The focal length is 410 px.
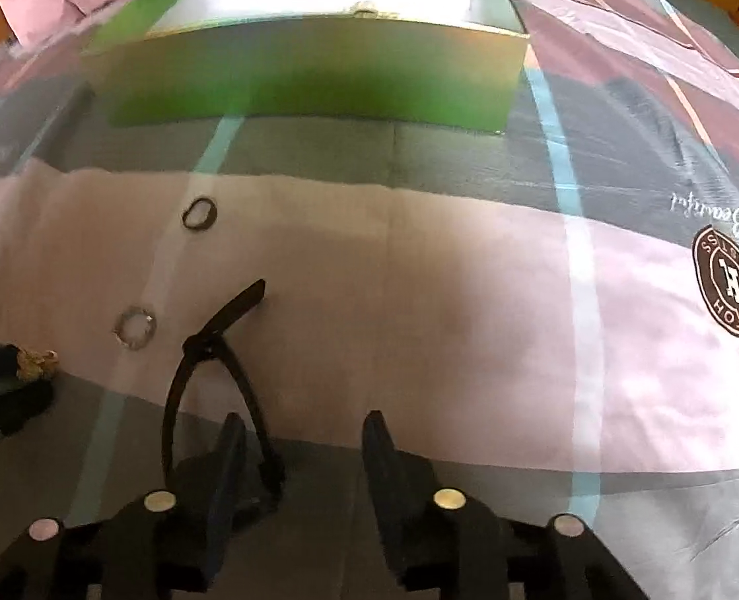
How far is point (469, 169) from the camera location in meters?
0.214

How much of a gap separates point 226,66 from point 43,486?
0.248 m

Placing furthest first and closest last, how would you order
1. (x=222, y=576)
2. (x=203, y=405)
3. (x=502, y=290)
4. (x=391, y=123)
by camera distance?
(x=391, y=123) → (x=502, y=290) → (x=203, y=405) → (x=222, y=576)

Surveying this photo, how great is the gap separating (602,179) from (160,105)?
0.949 feet

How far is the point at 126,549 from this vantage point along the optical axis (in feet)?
0.171

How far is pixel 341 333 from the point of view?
0.170m

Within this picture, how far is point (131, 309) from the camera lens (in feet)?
0.570

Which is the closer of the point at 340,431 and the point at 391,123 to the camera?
the point at 340,431

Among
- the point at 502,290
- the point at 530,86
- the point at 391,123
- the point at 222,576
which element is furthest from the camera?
the point at 530,86

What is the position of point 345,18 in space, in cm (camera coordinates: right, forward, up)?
(-0.6, 17.0, 14.2)

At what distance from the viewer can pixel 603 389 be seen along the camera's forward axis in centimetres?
16.0

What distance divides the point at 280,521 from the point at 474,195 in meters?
0.179

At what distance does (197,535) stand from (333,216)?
16.1 cm

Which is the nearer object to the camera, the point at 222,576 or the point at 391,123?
the point at 222,576

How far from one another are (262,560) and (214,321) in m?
0.102

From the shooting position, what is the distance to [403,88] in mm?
208

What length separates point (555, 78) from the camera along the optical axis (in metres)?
0.265

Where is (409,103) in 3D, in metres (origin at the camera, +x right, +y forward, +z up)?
(0.026, 0.218, 0.115)

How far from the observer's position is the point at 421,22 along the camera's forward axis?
0.168 metres

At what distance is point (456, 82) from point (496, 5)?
93 millimetres

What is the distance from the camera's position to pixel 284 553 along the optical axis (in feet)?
0.422

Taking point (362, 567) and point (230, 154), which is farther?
point (230, 154)

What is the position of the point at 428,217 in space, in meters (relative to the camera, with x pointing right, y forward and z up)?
(0.030, 0.199, 0.041)
